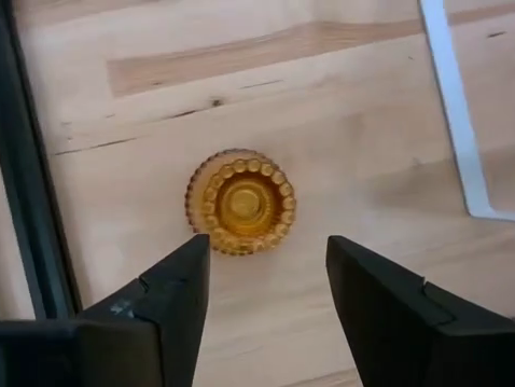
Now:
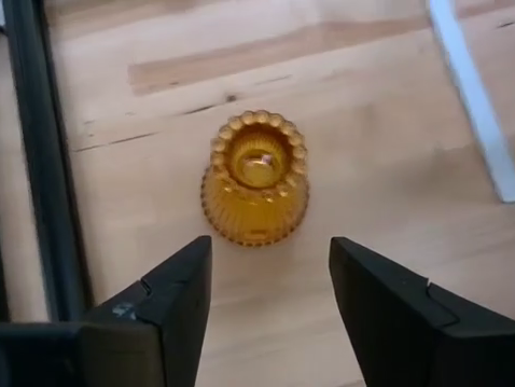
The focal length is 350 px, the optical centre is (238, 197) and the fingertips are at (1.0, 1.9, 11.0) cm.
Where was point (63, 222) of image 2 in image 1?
[45, 231]
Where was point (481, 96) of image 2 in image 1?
[463, 110]
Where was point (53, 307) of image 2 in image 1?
[40, 311]
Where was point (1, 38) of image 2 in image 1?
out of view
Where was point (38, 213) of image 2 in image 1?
[17, 219]
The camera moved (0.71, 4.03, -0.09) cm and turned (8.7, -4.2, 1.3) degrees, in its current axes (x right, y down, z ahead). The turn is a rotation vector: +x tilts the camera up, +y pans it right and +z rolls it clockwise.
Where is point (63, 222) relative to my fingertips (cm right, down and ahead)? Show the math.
Match in image 1: (45, 231)
Lens distortion: small
With the camera's turn undone = (45, 231) rotated by (-8.7, 4.2, -1.3) degrees = (74, 288)
Disparity in y = 288 − 222 = 66 px
Pixels from centre = 288 − 197 = 91 px
Depth = (focal length × move down − pixels from centre × move ahead) / disparity = (350 × 4.03 − 91 × (-0.09)) / 66 = (1410.5 − (-8.19)) / 66 = 1418.69 / 66 = 21.5 cm
Right of the camera ≈ -10.9 cm
Down from the camera ≈ 1.6 cm
Offset = (right, down, depth) − fingertips = (-10.9, 1.6, 21.5) − (1.0, 1.9, 11.0) = (-11.9, -0.3, 10.5) cm
If I closed now, would that point be between the fingertips? no
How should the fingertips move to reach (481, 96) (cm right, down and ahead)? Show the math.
Match in image 1: (463, 110)
Lens distortion: small
With the camera's turn undone = (463, 110) rotated by (-8.7, 4.2, -1.3) degrees = (493, 156)
Disparity in y = 156 − 96 = 60 px
Pixels from centre = 156 − 197 = -41 px
Depth = (focal length × move down − pixels from centre × move ahead) / disparity = (350 × 4.03 − (-41) × (-0.09)) / 60 = (1410.5 − 3.69) / 60 = 1406.81 / 60 = 23.4 cm
Right of the camera ≈ 16.4 cm
Down from the camera ≈ -6.8 cm
Offset = (right, down, depth) − fingertips = (16.4, -6.8, 23.4) − (1.0, 1.9, 11.0) = (15.4, -8.7, 12.4) cm
If I closed now, would that point be between the fingertips? no
